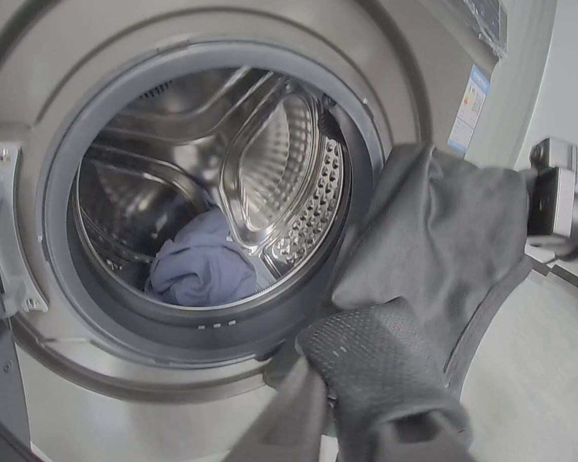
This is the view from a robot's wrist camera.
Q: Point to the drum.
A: 261,164
